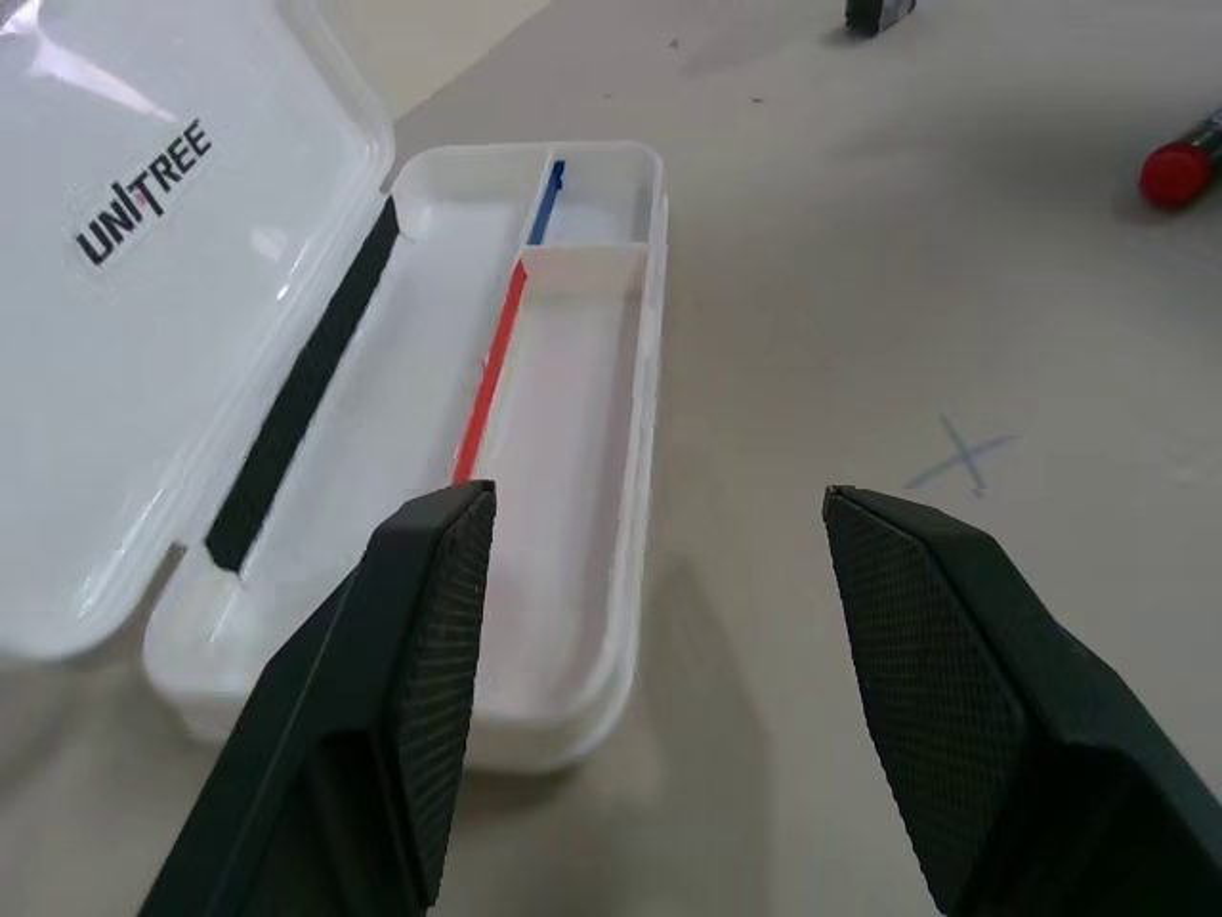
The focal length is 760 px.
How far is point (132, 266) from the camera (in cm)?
15.8
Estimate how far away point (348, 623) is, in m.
0.067
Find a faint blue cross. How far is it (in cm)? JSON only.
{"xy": [965, 457], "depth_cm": 17.5}
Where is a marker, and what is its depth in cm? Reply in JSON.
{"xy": [1177, 172], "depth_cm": 22.2}
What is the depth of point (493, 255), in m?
0.244
